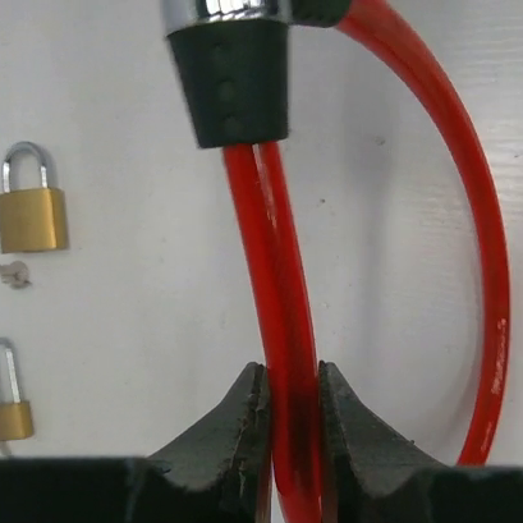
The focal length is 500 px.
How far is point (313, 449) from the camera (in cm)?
12.2
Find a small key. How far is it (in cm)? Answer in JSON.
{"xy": [14, 274], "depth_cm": 34.7}
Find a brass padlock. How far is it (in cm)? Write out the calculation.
Pixel: (32, 220)
Endpoints: (24, 142), (34, 251)
Size in the image = √((34 - 24)² + (251 - 142)²) = 109 px
Actual size ≈ 7.3 cm
Distance from the camera = focal length · actual size / size in the image = 500 · 7.3 / 109 = 33.5 cm
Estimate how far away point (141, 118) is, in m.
0.302
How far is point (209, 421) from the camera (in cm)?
9.7
